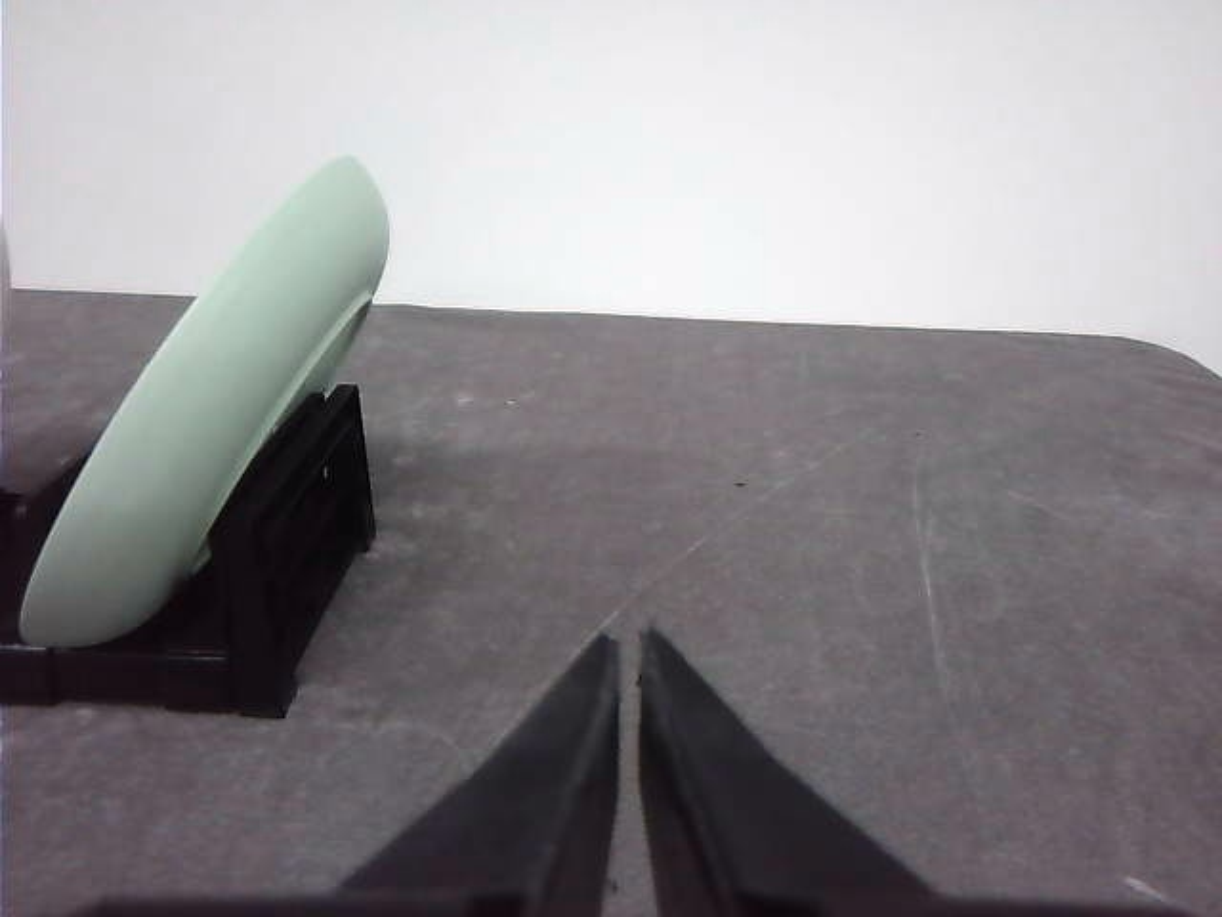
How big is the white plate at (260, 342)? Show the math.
Physical size ~ 17.6 cm
Opposite edges: (41, 645), (375, 186)
Size in pixels = sqrt((375 - 41)**2 + (645 - 186)**2) = 568 px
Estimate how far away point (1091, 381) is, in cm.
62.0
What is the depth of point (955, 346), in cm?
67.3
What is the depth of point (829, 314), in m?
0.711
